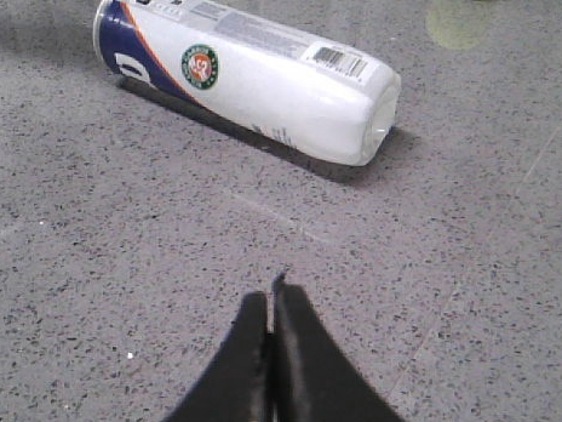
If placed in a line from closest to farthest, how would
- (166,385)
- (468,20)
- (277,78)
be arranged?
1. (166,385)
2. (277,78)
3. (468,20)

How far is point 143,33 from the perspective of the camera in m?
0.39

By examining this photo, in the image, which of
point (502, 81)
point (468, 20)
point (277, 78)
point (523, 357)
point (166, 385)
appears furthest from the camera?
point (468, 20)

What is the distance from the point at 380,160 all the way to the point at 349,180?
0.100 feet

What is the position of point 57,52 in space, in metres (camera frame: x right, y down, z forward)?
(-0.181, -0.128, 0.474)

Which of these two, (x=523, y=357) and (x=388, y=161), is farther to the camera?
(x=388, y=161)

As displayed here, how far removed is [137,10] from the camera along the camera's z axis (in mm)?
391

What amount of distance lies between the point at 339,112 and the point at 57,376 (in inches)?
7.89

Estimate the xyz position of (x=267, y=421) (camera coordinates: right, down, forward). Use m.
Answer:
(-0.002, 0.028, 0.083)

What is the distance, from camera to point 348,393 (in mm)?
79

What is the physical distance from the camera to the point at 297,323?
0.322 ft

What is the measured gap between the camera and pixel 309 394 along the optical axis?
0.08m

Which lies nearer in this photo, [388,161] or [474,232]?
[474,232]

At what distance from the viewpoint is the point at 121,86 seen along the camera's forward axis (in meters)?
0.45

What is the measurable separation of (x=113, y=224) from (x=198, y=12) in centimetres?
15.0

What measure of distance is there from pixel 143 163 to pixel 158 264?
87mm

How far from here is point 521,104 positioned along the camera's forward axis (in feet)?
1.49

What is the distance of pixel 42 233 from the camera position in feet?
1.12

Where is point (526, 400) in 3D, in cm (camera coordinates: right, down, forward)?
(11.2, 8.6, 28.6)

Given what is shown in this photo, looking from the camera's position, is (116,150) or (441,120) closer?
(116,150)

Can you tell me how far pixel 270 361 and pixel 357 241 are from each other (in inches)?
10.31

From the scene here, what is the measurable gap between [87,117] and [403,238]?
23.4cm

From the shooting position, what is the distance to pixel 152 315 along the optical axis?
30.6 centimetres
